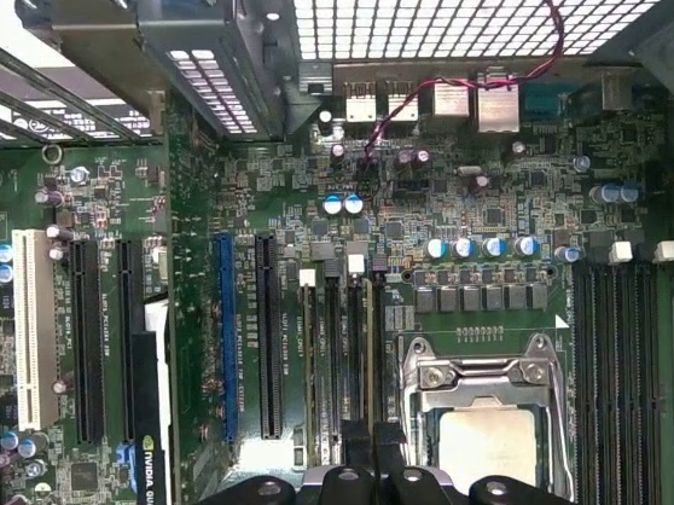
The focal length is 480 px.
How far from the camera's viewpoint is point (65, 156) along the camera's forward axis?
217mm

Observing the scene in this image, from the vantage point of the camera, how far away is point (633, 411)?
21.5cm

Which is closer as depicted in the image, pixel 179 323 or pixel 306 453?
pixel 179 323

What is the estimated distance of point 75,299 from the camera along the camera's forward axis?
0.678 feet

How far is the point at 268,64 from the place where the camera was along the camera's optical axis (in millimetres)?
166

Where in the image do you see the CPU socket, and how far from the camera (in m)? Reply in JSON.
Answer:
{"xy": [486, 434], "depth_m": 0.210}

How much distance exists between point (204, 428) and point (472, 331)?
0.12 metres

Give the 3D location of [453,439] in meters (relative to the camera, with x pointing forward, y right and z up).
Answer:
(0.210, 0.052, -0.083)

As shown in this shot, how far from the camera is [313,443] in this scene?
212 mm

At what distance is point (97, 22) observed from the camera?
0.11 meters

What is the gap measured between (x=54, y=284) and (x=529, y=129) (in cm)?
22.8

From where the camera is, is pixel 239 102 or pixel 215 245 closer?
pixel 239 102

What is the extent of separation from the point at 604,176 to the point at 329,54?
14.0cm

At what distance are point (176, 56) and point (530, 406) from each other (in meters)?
0.20

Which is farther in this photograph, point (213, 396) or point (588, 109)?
point (588, 109)

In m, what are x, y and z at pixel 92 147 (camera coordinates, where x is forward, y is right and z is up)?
(0.217, -0.111, 0.047)

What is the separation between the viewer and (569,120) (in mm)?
220

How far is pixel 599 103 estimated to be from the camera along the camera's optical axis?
0.648ft
